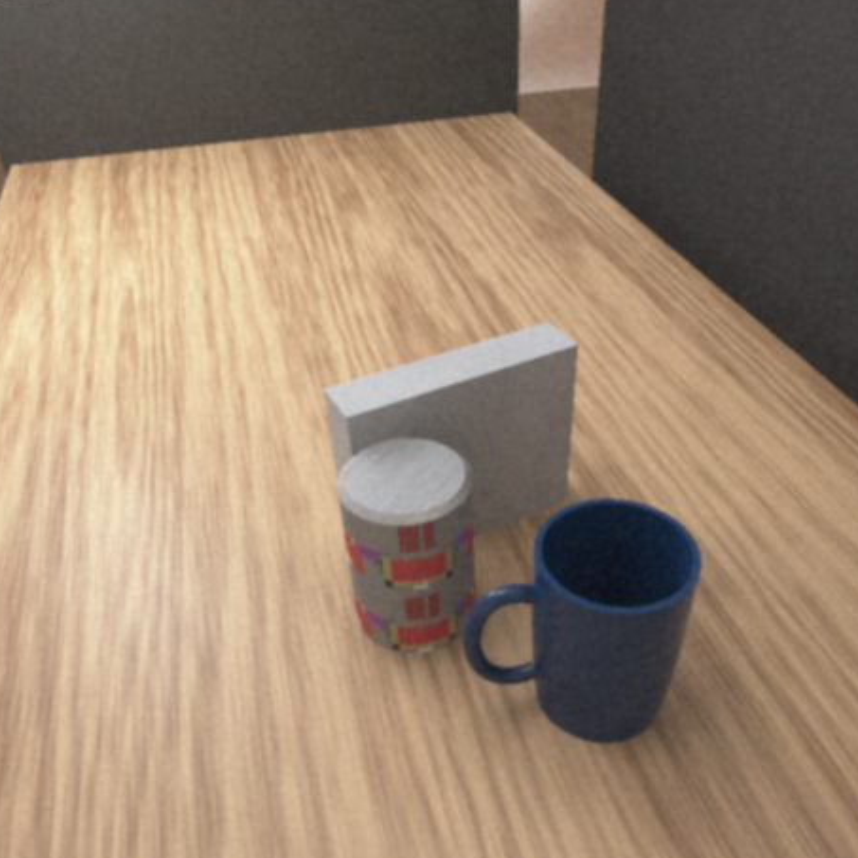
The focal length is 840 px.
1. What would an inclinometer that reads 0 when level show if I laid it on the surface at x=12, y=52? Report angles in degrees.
90
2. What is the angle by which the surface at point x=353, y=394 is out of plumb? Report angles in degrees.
90
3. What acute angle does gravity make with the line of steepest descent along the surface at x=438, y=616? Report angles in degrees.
0
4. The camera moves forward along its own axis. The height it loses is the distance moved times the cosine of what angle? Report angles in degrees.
55
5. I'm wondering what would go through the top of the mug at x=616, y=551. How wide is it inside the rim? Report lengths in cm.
7.4
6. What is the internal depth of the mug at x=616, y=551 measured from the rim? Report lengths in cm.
10.4
